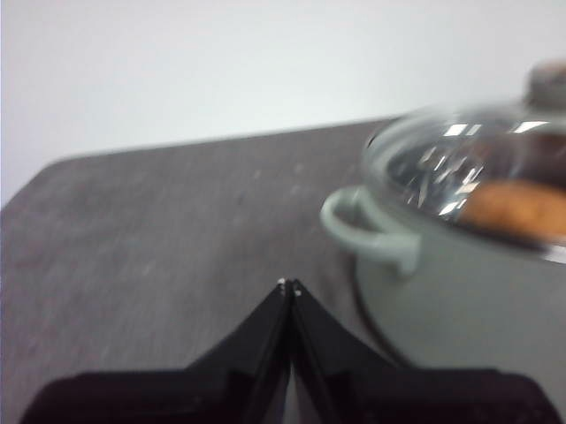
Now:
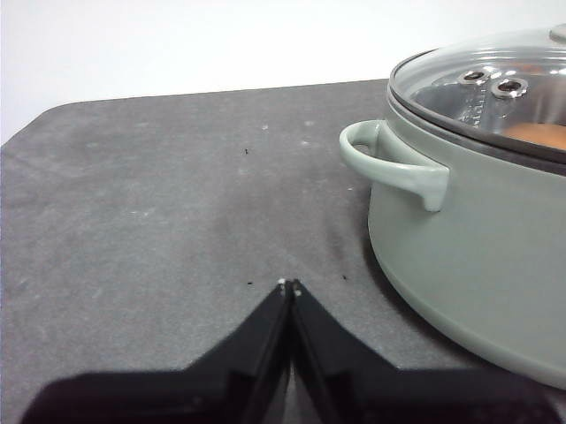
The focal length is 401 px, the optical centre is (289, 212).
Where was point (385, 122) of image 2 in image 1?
[363, 188]
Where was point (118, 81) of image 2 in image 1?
[115, 133]
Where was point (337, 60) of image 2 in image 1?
[323, 106]
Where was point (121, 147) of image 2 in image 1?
[121, 200]
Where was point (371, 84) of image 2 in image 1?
[356, 127]
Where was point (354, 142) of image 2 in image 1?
[336, 211]
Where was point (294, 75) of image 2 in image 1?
[283, 121]
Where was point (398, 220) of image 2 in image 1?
[379, 279]
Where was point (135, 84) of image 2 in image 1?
[132, 135]
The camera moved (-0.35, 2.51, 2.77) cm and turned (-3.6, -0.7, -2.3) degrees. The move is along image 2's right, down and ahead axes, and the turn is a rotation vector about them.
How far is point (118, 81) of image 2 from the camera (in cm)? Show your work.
Same point in image 1: (115, 133)
Lens distortion: small
Without the rotation = (115, 133) rotated by (3.6, 0.7, 2.3) degrees = (122, 100)
Disparity in y = 100 − 81 = 19 px
Pixels from centre = 100 − 212 = -112 px
Depth = (focal length × move down − pixels from centre × move ahead) / disparity = (401 × 2.51 − (-112) × 2.77) / 19 = (1006.51 − (-310.24)) / 19 = 1316.75 / 19 = 69.3 cm
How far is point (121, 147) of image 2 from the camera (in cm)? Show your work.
Same point in image 1: (121, 200)
Lens distortion: small
Without the rotation = (121, 200) rotated by (3.6, 0.7, 2.3) degrees = (127, 168)
Disparity in y = 168 − 147 = 21 px
Pixels from centre = 168 − 212 = -44 px
Depth = (focal length × move down − pixels from centre × move ahead) / disparity = (401 × 2.51 − (-44) × 2.77) / 21 = (1006.51 − (-121.88)) / 21 = 1128.39 / 21 = 53.7 cm
